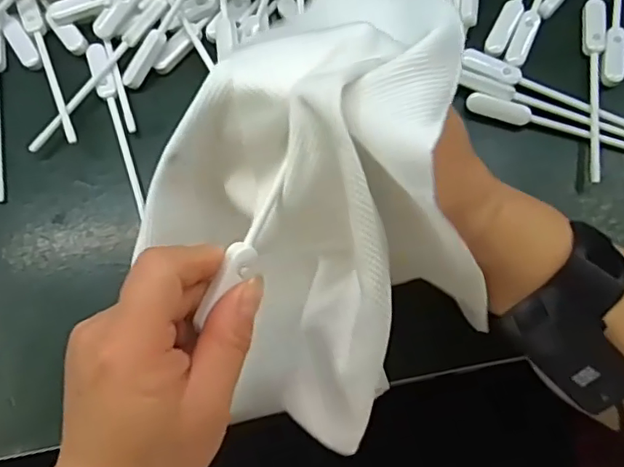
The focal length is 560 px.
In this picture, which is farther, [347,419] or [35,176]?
[35,176]

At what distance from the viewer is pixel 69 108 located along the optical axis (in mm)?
394

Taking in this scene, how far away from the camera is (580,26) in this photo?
15.99 inches

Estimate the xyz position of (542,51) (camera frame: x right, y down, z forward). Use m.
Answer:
(0.168, -0.132, 0.402)

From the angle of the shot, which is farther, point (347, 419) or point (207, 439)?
point (347, 419)

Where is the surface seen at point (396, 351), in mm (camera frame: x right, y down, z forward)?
(51, 71, 342)

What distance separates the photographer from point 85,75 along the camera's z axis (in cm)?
40.2

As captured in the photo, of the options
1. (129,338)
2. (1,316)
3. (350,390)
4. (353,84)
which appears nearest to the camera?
(129,338)

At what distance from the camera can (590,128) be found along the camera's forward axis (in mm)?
381

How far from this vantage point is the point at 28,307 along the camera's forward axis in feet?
1.23

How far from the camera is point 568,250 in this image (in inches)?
10.98

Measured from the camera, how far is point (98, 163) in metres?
0.40

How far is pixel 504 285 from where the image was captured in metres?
0.29

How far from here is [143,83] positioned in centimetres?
40.5

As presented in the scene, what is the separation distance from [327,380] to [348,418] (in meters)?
0.02

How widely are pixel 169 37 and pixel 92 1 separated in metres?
0.06

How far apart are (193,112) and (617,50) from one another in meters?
0.31

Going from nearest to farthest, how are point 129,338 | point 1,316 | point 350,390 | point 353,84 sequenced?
point 129,338
point 353,84
point 350,390
point 1,316

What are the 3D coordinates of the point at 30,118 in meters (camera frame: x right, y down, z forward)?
(-0.202, -0.083, 0.406)

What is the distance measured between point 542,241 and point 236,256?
152 millimetres

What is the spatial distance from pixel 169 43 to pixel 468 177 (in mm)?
244

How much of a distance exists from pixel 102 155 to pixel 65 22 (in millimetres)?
106

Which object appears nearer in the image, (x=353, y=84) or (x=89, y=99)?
(x=353, y=84)
